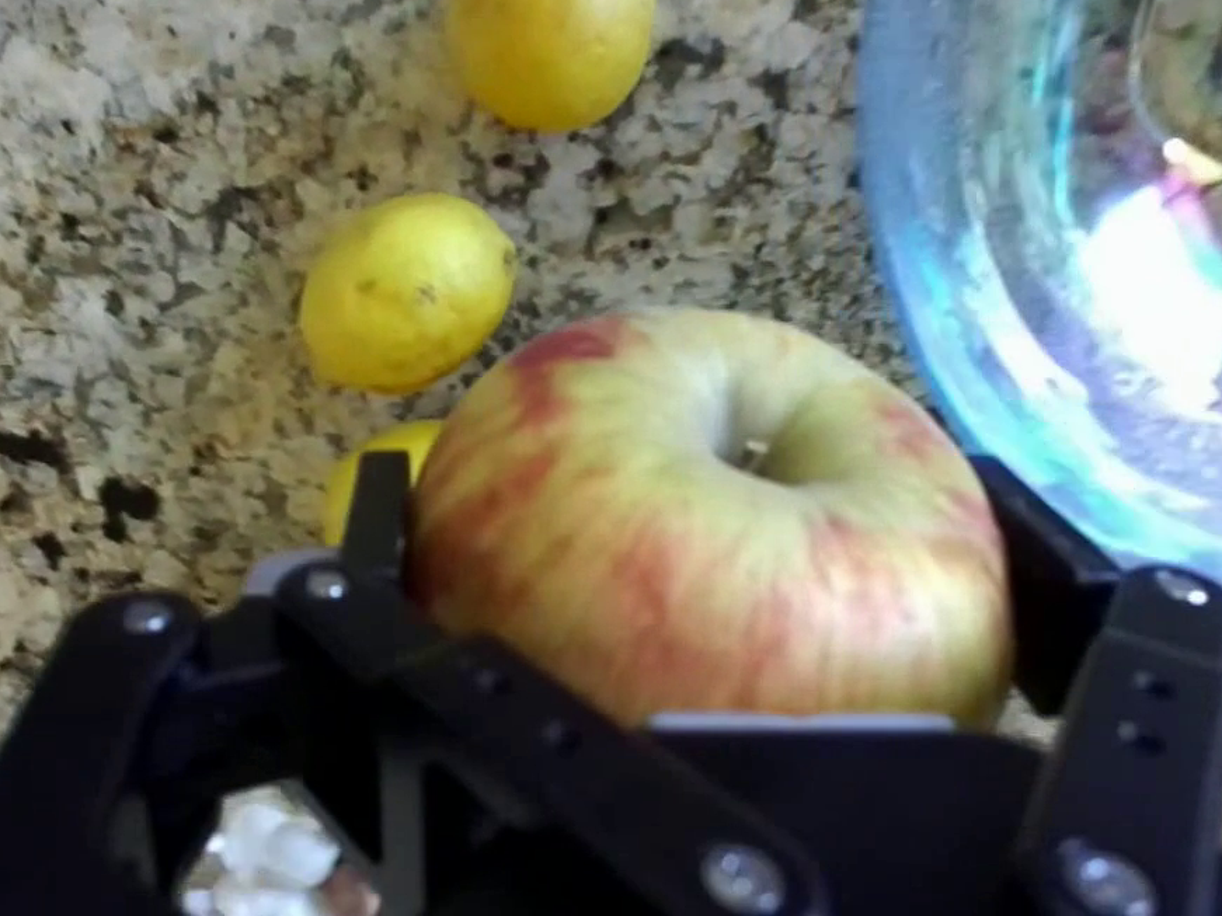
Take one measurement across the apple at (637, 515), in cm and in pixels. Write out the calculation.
Actual size ≈ 7.4 cm
Edge pixels: (417, 514), (993, 518)
Size in the image = √((993 - 417)² + (518 - 514)²) = 576 px
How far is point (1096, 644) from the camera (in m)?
0.101
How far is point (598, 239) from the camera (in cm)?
34.1
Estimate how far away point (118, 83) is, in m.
0.333
